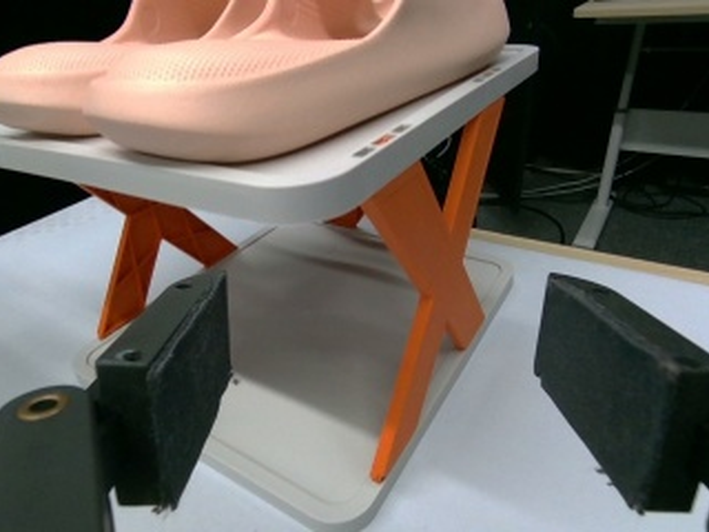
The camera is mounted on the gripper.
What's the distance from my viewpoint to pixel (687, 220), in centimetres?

Roughly 179.2 centimetres.

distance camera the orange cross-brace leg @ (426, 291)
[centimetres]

Approximately 22.8 centimetres.

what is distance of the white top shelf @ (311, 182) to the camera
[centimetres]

13.6 centimetres or so.

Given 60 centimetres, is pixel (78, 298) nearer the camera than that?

Yep.

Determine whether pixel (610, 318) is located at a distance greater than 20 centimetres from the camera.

Nope.

